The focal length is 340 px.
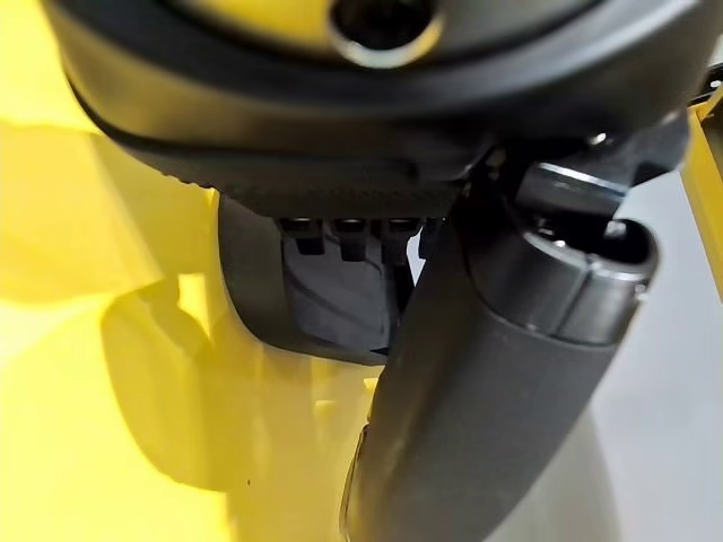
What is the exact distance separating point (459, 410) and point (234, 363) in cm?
11.9

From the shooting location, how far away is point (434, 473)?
7.1 centimetres

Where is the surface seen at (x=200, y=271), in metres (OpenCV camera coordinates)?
(-0.074, -0.006, 0.144)

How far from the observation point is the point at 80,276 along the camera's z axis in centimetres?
10.0

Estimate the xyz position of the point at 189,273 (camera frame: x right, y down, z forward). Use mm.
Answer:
(-76, -4, 138)

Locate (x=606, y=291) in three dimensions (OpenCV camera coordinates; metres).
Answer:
(0.034, 0.001, 0.052)

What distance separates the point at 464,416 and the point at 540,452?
1.6cm

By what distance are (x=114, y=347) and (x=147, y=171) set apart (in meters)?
0.066

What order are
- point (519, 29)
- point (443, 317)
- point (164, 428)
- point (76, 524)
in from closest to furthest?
point (519, 29) → point (443, 317) → point (76, 524) → point (164, 428)

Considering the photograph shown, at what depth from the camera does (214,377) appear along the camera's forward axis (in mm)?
140

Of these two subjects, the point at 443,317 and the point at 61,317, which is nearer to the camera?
the point at 443,317

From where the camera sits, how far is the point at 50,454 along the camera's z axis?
85 mm

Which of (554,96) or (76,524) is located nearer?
(554,96)

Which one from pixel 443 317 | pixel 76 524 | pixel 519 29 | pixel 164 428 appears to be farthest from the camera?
pixel 164 428

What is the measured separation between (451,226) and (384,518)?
2.68 inches

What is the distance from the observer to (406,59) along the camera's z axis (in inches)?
1.63

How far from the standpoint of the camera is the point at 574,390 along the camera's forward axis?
0.058 metres

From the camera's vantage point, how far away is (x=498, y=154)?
54 millimetres

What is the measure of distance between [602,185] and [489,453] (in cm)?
5.1

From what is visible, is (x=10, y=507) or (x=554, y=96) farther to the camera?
(x=10, y=507)

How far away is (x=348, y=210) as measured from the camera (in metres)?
0.078

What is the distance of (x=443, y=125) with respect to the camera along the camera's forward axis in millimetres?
46

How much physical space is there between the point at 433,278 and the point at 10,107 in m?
0.123
